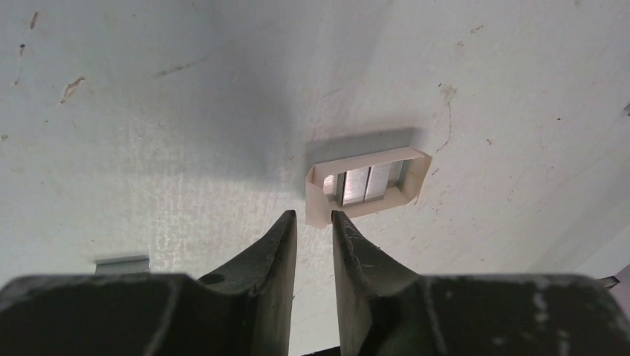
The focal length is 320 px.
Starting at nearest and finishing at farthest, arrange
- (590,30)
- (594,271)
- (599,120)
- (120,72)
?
1. (120,72)
2. (590,30)
3. (599,120)
4. (594,271)

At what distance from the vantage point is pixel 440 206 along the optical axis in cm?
21.9

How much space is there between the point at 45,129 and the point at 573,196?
0.371 meters

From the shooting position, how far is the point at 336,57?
4.84 inches

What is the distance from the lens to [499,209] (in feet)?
0.825

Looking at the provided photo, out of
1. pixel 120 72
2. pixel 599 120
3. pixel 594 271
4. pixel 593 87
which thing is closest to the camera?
pixel 120 72

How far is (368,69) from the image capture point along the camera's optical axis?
0.131 metres

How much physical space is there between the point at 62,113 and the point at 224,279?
3.21 inches

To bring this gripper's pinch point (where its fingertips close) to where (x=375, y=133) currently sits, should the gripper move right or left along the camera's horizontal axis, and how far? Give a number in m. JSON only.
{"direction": "right", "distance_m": 0.030}

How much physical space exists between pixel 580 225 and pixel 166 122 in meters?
0.414

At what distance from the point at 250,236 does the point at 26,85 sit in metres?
0.109

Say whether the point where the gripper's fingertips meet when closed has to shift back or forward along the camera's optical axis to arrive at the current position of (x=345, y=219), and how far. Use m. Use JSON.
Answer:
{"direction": "back", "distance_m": 0.022}

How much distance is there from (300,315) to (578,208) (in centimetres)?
28.6

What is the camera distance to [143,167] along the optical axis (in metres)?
0.124

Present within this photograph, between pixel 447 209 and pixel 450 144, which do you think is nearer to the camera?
pixel 450 144

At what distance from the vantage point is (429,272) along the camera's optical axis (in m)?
0.282

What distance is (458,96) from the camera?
159 millimetres

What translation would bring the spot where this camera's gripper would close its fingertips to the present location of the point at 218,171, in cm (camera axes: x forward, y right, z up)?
(-1.2, -4.1, 2.1)

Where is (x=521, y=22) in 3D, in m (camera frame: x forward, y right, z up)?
(0.143, 0.092, 0.071)

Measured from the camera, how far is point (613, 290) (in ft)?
2.012

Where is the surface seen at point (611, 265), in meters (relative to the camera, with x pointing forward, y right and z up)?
(0.509, 0.473, -0.138)

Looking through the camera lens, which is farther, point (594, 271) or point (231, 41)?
point (594, 271)

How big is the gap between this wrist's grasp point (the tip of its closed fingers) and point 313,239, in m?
0.047

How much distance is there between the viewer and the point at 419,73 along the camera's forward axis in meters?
0.141

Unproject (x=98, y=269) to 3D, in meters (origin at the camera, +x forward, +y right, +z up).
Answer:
(0.148, -0.102, -0.042)

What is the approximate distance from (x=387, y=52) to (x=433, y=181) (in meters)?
0.096

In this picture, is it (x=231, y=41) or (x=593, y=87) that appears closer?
(x=231, y=41)
